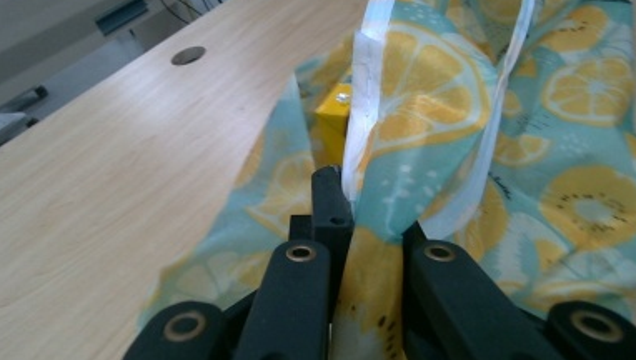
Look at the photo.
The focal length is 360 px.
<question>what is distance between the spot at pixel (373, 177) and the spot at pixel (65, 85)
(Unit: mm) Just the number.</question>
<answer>2279</answer>
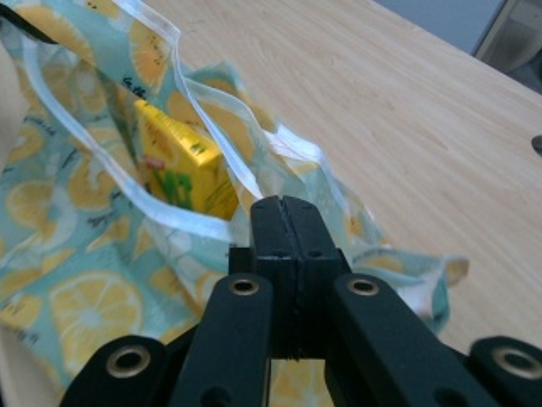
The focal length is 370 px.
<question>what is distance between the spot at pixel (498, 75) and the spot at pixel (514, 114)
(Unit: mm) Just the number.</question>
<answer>82</answer>
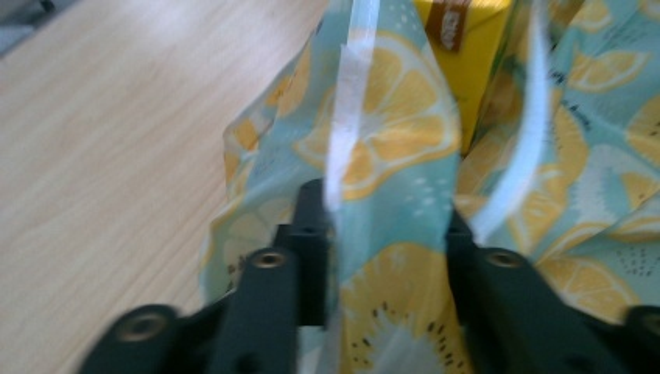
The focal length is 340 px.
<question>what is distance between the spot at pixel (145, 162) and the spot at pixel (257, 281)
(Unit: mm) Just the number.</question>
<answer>227</answer>
